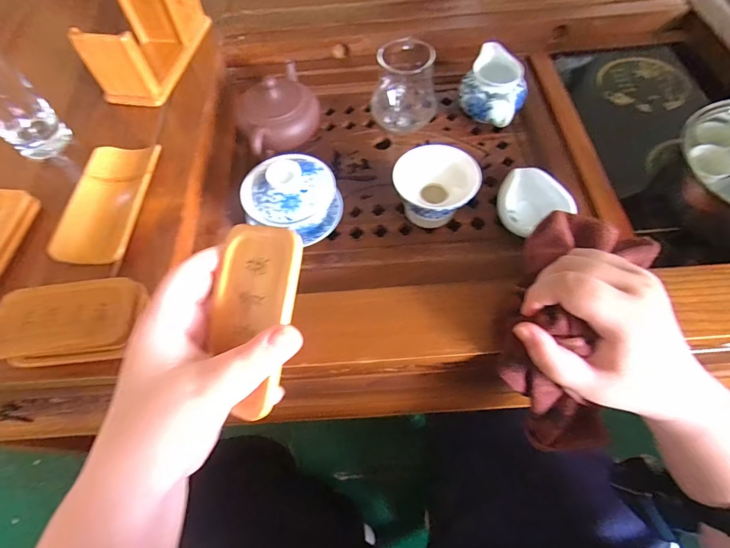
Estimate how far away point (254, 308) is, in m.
0.216
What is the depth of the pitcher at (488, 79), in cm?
48.4
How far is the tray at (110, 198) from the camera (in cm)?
39.9
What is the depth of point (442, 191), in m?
0.378
